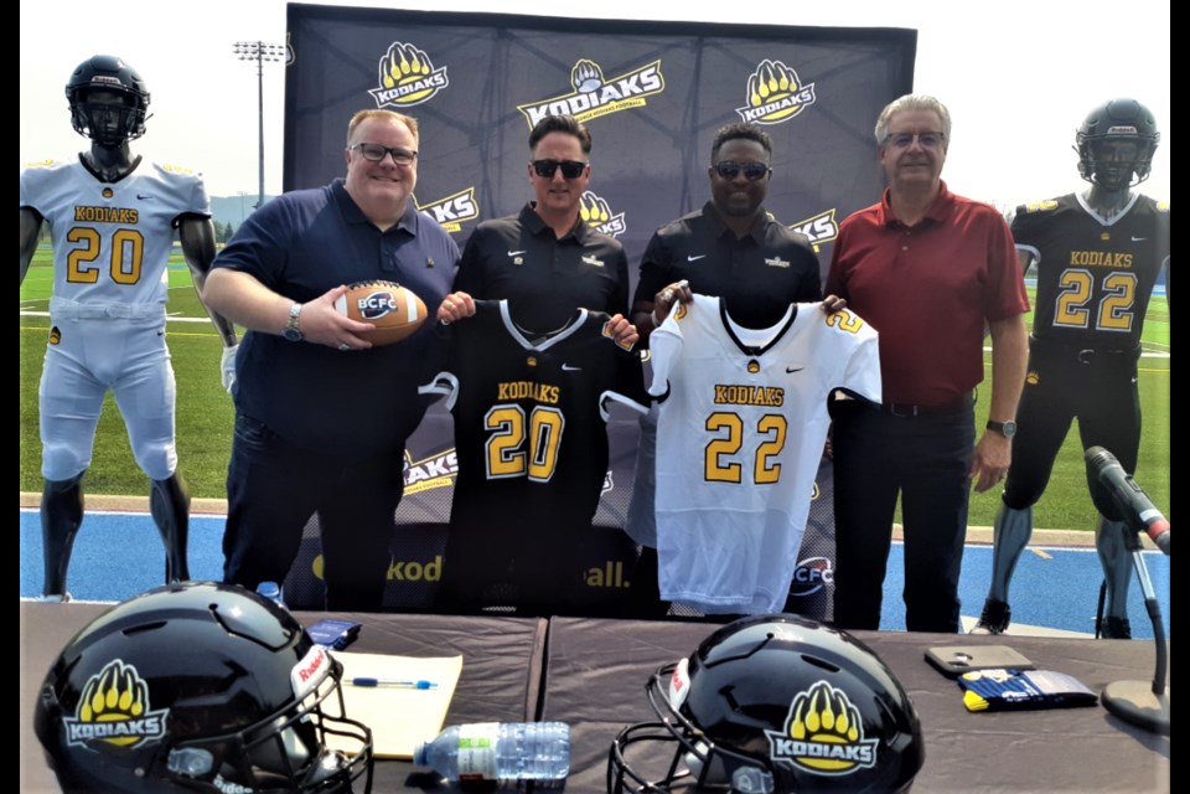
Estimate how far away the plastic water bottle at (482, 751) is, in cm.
131.2
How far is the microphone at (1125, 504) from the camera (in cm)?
167.8
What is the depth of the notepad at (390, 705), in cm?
152.1
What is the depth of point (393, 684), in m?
1.581
